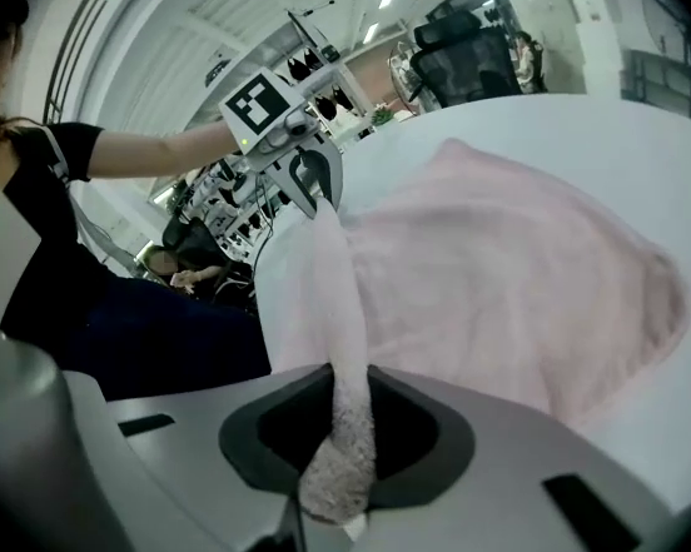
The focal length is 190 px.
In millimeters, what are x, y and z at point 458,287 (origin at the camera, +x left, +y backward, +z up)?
(-85, -128, -9)

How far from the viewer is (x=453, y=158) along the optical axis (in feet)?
0.738

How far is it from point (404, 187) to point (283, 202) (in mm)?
1984

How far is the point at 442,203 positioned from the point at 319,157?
16.9 cm

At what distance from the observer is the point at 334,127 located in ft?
4.600

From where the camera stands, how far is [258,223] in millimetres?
2154

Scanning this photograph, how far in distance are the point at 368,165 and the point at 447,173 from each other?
23.7 centimetres

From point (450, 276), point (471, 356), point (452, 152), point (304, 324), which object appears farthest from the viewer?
point (452, 152)

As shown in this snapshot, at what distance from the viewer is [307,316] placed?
0.679ft

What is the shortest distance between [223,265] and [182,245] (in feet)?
1.175

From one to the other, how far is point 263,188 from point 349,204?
4.664 ft

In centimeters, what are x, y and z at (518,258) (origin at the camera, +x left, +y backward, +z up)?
(-12.6, -10.7, 1.3)

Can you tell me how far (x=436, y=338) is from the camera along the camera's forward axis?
119 millimetres

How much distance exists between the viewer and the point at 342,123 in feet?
4.529

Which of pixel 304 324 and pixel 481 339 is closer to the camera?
pixel 481 339

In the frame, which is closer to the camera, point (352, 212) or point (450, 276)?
point (450, 276)

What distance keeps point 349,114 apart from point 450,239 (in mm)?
1825

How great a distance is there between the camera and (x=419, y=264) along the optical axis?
6.27 inches

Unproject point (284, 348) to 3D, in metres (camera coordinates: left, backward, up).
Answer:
(0.068, -0.200, -0.082)

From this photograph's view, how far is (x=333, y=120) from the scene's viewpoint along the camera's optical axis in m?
1.381

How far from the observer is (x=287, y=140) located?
0.199 meters

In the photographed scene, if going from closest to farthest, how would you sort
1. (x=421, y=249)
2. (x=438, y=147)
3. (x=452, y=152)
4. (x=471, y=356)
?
(x=471, y=356) → (x=421, y=249) → (x=452, y=152) → (x=438, y=147)

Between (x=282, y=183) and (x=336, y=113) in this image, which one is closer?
(x=282, y=183)
